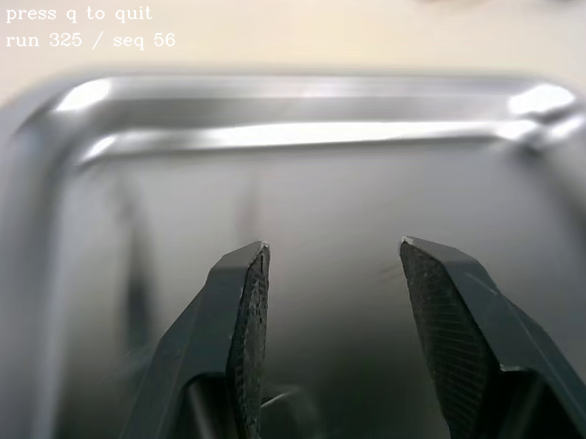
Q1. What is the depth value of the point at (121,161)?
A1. The point at (121,161) sits about 0.174 meters away.

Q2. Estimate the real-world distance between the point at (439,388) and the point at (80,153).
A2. 0.154 meters or so.

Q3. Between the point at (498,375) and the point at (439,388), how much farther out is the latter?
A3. 0.021 meters behind.

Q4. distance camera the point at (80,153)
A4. Close to 0.160 meters.

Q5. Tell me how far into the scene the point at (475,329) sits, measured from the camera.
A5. 0.063 meters from the camera.

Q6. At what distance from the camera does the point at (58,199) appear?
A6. Approximately 0.145 meters.

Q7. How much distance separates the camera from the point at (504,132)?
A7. Depth: 0.245 meters.

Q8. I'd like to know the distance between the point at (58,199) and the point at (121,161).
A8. I'd say 0.036 meters.

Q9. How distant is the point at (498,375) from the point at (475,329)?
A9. 0.008 meters or so.

